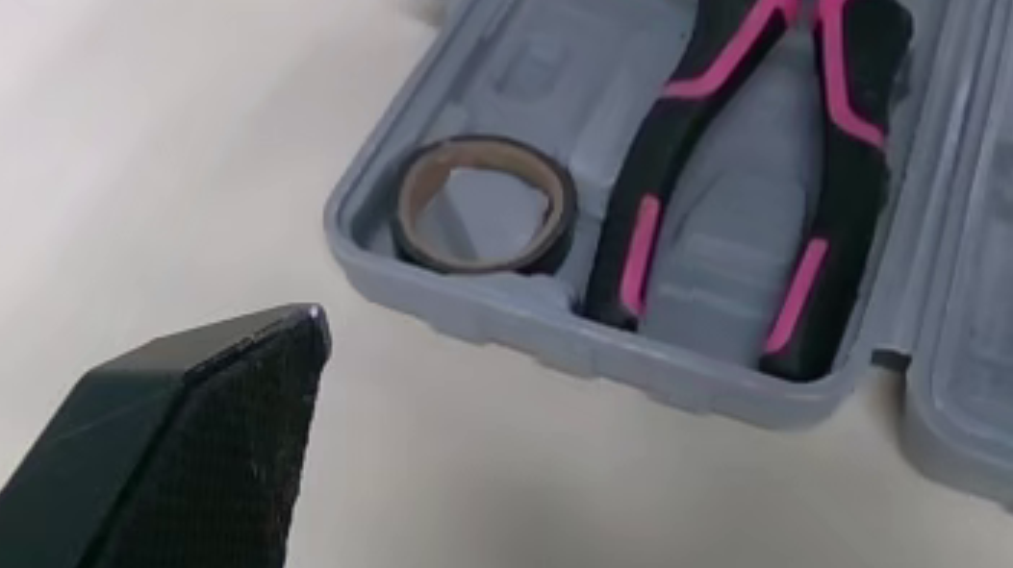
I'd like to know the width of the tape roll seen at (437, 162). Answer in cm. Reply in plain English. 4.0 cm
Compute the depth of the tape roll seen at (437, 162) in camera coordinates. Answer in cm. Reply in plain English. The camera is 26.5 cm from the tape roll seen at (437, 162).
